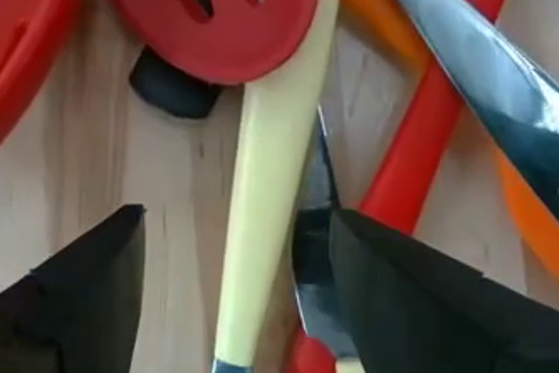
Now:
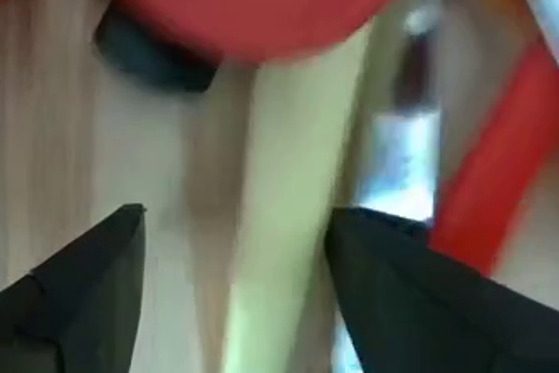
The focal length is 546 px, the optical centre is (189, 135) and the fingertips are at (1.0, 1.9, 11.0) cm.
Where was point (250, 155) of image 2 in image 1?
[237, 160]
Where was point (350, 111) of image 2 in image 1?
[311, 123]
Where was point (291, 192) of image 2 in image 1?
[265, 187]
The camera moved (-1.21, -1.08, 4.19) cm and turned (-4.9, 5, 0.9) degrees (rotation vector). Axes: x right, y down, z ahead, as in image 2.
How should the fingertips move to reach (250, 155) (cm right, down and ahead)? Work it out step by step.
In image 1: (237, 160)
Lens distortion: small
Corrected for the turn = (237, 160) rotated by (4.9, -5, -0.9) degrees = (189, 113)
Parallax in x = 189 - 250 = -61 px
Pixels from centre = 189 - 189 = 0 px
Depth = (focal length * move right - pixels from centre * move ahead) / parallax = (546 * (-1.21) - 0 * 4.19) / (-61) = (-660.66 - 0) / (-61) = -660.66 / (-61) = 10.8 cm
Right of the camera = (x - centre x) * depth / focal length = (250 - 189) * 10.8 / 546 = 1.2 cm
Down from the camera = (y - centre y) * depth / focal length = (155 - 135) * 10.8 / 546 = 0.4 cm
Offset = (right, down, depth) - fingertips = (1.2, 0.4, 10.8) - (1.0, 1.9, 11.0) = (0.2, -1.5, -0.2) cm
Would the fingertips close on that exact spot? maybe
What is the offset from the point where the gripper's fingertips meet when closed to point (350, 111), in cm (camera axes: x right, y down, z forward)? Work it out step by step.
In image 1: (311, 123)
Lens distortion: small
Corrected for the turn = (311, 123) rotated by (4.9, -5, -0.9) degrees = (262, 75)
Parallax in x = 262 - 350 = -88 px
Pixels from centre = 262 - 189 = 73 px
Depth = (focal length * move right - pixels from centre * move ahead) / parallax = (546 * (-1.21) - 73 * 4.19) / (-88) = (-660.66 - 305.87) / (-88) = -966.53 / (-88) = 11.0 cm
Right of the camera = (x - centre x) * depth / focal length = (350 - 189) * 11.0 / 546 = 3.2 cm
Down from the camera = (y - centre y) * depth / focal length = (111 - 135) * 11.0 / 546 = -0.5 cm
Offset = (right, down, depth) - fingertips = (3.2, -0.5, 11.0) - (1.0, 1.9, 11.0) = (2.2, -2.4, 0.0) cm
Would the fingertips close on that exact spot? no
